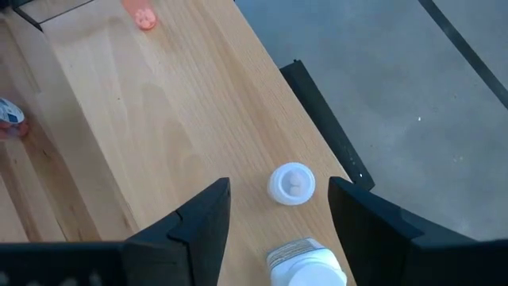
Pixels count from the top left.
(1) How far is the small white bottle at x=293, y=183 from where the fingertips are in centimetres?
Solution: 8.3
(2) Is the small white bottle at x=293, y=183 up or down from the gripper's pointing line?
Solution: down
